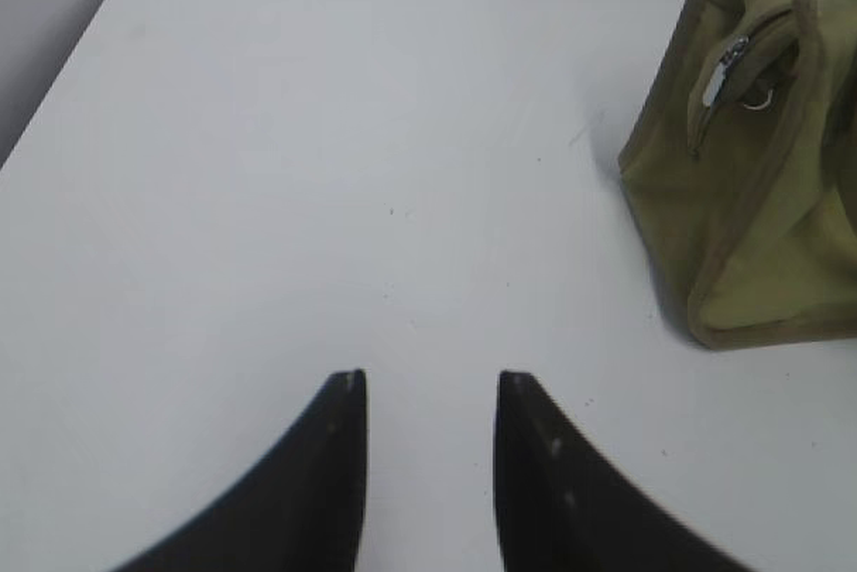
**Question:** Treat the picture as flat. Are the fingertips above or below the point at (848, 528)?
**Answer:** above

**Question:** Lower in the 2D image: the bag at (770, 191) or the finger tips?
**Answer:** the finger tips

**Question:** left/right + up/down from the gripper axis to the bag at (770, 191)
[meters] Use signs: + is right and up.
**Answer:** (0.171, -0.031)

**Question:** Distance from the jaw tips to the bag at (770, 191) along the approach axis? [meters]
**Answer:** 0.231

